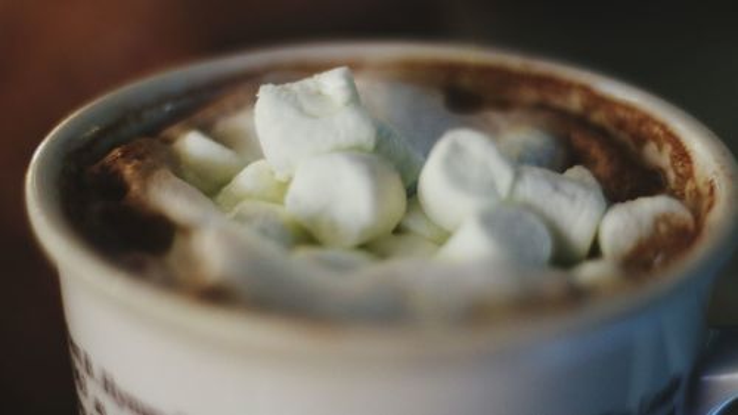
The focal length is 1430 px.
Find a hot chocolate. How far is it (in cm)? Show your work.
Pixel: (427, 219)
Opposite edges: (64, 192), (701, 188)
Span in the image = √((701 - 64)² + (192 - 188)²) = 637 px
Actual span ≈ 7.6 cm
Depth = focal length × actual span / span in the image = 1430 × 7.6 / 637 = 17.1 cm
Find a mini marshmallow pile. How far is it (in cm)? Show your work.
Pixel: (384, 206)
Opposite edges: (154, 188), (690, 228)
Span in the image = √((690 - 154)² + (228 - 188)²) = 537 px
Actual span ≈ 6.1 cm
Depth = focal length × actual span / span in the image = 1430 × 6.1 / 537 = 16.2 cm
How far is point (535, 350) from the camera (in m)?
0.140
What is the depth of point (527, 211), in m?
0.160
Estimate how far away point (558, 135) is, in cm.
19.3
